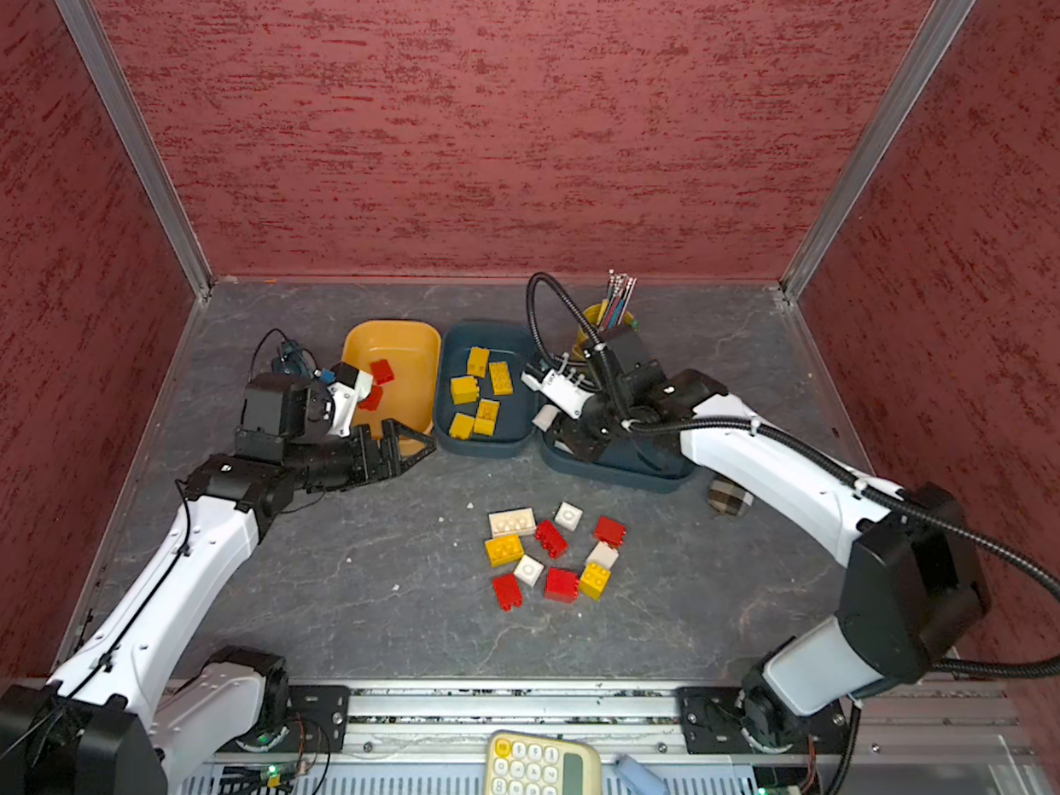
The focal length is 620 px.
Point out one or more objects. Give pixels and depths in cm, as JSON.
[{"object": "blue eraser", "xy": [649, 786], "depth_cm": 68.9}, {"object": "white lego", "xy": [603, 554], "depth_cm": 88.2}, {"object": "small white lego", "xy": [567, 514], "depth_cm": 92.5}, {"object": "yellow green calculator", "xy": [541, 793], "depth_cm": 68.5}, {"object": "red lego", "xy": [562, 588], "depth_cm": 84.9}]
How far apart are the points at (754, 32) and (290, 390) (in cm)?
82.3
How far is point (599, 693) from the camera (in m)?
0.785
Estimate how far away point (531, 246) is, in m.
1.220
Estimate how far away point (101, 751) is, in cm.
38.1
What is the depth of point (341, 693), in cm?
76.6
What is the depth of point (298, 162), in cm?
107.1
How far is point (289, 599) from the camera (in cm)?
85.0
